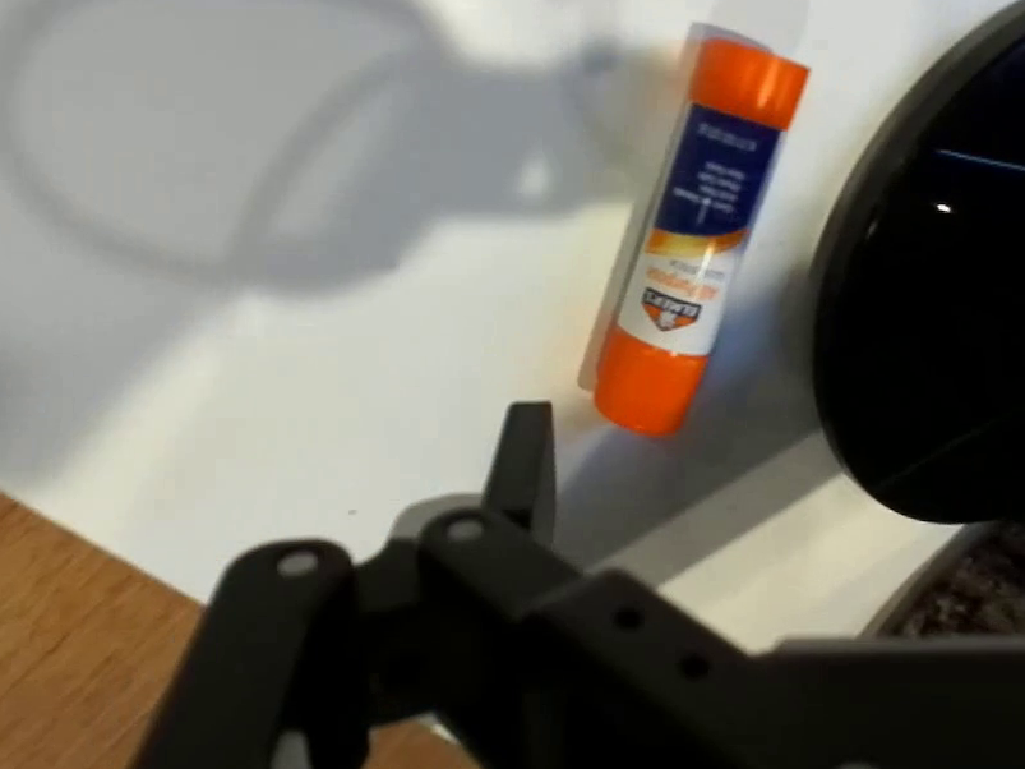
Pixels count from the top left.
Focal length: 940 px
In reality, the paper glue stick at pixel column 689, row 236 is 24 millimeters wide.
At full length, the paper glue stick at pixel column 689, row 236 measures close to 104 millimeters.
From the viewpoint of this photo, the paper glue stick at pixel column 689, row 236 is 240 millimeters away.
